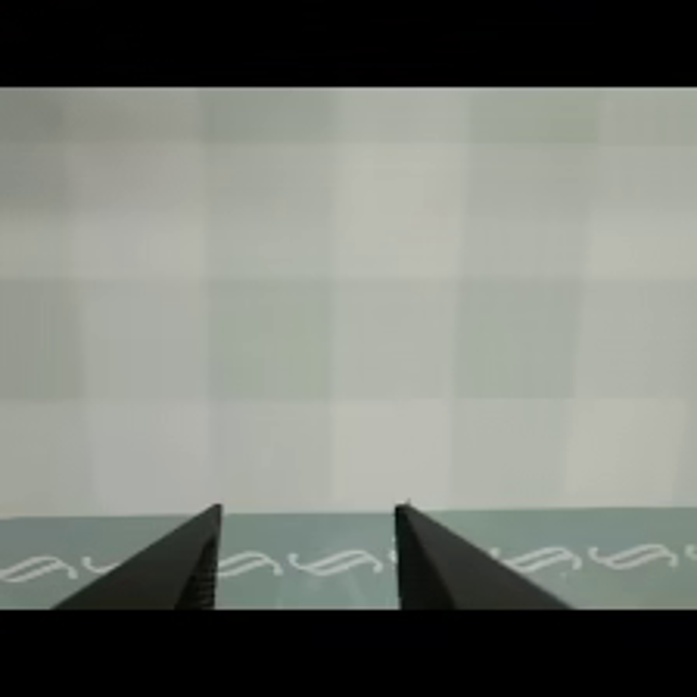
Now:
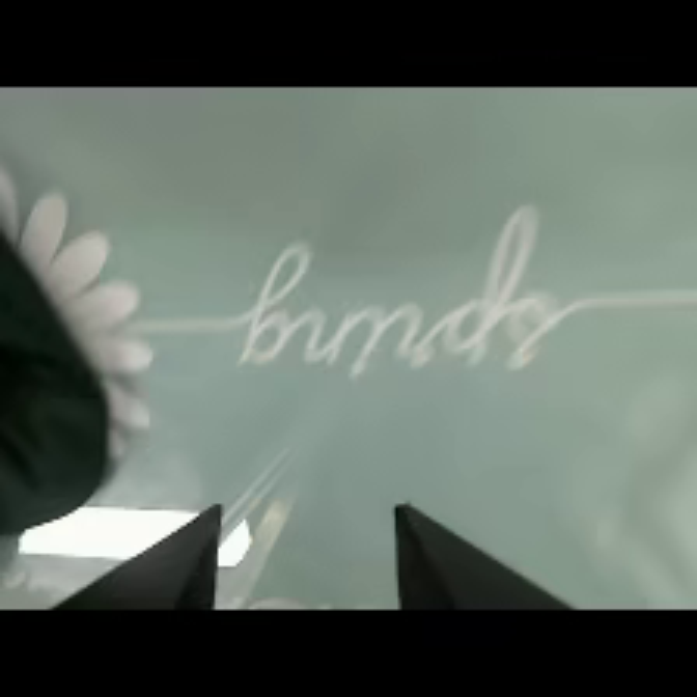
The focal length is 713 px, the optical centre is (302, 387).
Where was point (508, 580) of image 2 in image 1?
on the gripper
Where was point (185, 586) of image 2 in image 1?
on the gripper
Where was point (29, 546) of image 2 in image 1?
out of view
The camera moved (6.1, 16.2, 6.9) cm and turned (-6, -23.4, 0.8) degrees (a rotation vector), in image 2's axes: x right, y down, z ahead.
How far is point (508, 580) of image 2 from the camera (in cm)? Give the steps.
Match in image 1: it moves with the camera, so can't triangulate
Depth: about 14.3 cm
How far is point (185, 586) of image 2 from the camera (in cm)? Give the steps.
Match in image 1: it moves with the camera, so can't triangulate
Depth: about 15.1 cm
